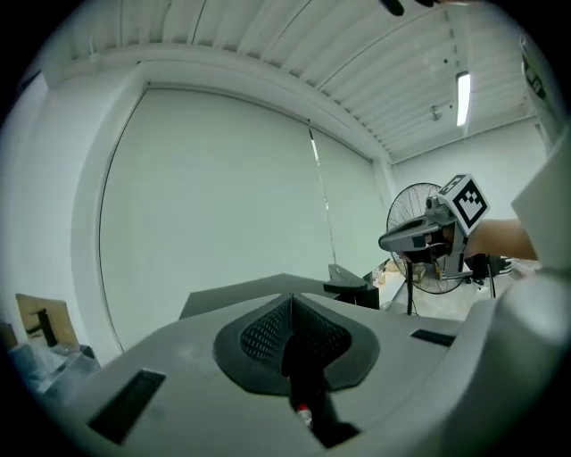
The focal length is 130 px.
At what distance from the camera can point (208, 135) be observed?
752 mm

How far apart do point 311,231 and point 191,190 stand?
3.020 feet

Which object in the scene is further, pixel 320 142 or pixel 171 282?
pixel 320 142

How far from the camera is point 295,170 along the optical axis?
1131 mm

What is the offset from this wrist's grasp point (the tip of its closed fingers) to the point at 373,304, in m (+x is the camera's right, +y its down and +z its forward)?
(0.182, 0.117, 0.135)

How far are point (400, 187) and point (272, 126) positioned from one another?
3.065 metres

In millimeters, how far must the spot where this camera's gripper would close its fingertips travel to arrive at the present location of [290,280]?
339

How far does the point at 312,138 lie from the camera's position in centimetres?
136.3

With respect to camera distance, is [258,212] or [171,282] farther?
[258,212]

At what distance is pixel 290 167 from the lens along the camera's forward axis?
110.6 cm

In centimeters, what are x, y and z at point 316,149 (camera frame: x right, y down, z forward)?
(31.8, -87.2, 135.7)

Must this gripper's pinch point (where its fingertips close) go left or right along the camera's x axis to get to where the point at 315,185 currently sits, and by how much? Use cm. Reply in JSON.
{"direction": "right", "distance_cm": 25.7}

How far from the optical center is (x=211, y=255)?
690 millimetres

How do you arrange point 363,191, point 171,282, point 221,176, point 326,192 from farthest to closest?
point 363,191 → point 326,192 → point 221,176 → point 171,282

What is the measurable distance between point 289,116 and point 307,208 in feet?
3.490

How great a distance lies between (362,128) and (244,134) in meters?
1.963

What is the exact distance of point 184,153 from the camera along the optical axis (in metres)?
0.659

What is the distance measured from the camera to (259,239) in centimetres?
86.2

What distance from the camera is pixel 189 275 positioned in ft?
1.997

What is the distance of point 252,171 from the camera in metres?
0.903

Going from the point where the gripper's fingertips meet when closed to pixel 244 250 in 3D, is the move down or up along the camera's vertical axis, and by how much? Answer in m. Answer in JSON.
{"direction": "down", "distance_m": 0.086}

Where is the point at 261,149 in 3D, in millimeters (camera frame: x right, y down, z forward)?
(-206, -625, 975)

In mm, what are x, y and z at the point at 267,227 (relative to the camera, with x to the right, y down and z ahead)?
(-139, -4, 906)

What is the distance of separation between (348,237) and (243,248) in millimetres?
1122

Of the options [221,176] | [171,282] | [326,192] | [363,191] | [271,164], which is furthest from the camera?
[363,191]

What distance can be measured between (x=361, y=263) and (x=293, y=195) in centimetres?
118.8

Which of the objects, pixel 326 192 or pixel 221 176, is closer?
pixel 221 176
